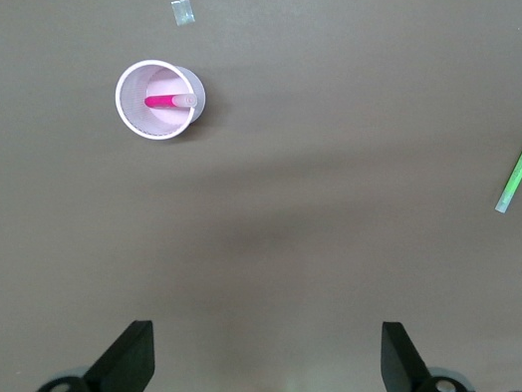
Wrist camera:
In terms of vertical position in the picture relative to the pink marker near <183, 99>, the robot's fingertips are further down.
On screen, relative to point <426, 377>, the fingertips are higher.
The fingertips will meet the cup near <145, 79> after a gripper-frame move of 18.3 cm left, 16.7 cm up and 35.3 cm forward.
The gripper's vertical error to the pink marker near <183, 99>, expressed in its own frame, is 13.3 cm up.
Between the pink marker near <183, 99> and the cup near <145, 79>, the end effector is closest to the pink marker.
